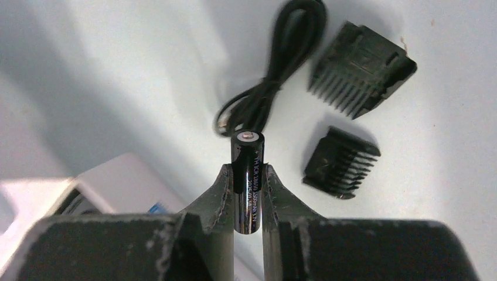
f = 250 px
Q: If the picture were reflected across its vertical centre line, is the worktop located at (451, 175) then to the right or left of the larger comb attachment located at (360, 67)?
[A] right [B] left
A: [B] left
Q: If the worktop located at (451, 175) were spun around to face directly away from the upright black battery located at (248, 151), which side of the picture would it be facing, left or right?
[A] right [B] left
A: [A] right
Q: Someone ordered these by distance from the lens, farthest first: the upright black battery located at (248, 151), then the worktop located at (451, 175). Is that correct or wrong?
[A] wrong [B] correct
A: [A] wrong
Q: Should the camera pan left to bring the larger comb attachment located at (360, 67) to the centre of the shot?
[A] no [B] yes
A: [A] no
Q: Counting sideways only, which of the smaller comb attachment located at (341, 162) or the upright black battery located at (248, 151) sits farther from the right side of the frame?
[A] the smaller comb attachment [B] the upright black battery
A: [B] the upright black battery
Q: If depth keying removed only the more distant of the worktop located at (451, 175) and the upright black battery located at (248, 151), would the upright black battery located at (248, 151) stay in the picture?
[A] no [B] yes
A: [B] yes
